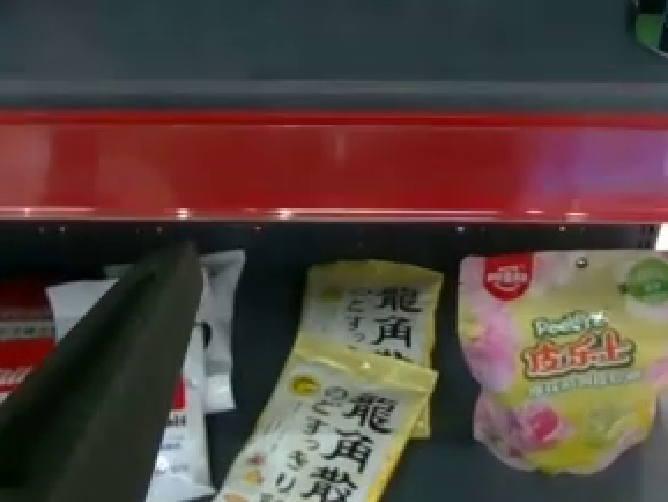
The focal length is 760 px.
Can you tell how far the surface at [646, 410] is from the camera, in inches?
Somewhere near 24.0 inches.

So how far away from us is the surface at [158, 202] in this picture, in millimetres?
The camera is 294 millimetres from the surface at [158, 202].

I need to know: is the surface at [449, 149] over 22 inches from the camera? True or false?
False

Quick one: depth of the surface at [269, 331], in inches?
The surface at [269, 331] sits about 30.2 inches away.

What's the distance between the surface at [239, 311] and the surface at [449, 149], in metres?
roughly 0.540 metres

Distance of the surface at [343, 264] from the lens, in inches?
Depth: 31.5 inches.

